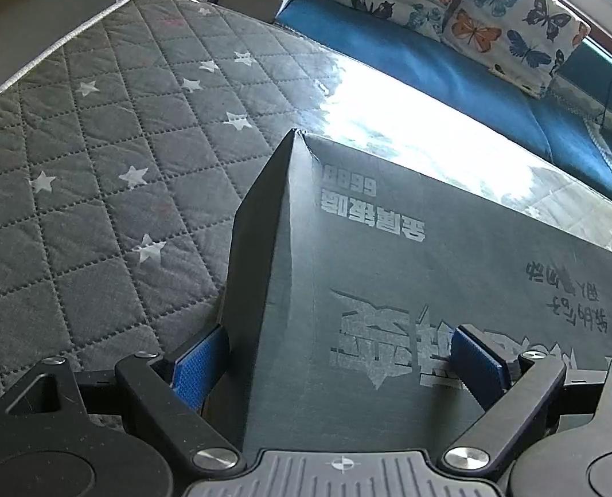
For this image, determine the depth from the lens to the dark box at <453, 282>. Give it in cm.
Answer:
Depth: 16.6 centimetres.
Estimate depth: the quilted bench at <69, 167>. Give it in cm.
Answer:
It's about 29.9 centimetres away.
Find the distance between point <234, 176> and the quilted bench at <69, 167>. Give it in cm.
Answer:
Best guess: 14.0 centimetres.
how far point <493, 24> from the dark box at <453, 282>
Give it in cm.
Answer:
About 186.1 centimetres apart.
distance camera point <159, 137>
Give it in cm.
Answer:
It's about 34.8 centimetres away.
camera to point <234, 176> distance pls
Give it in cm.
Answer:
Estimated at 35.2 centimetres.
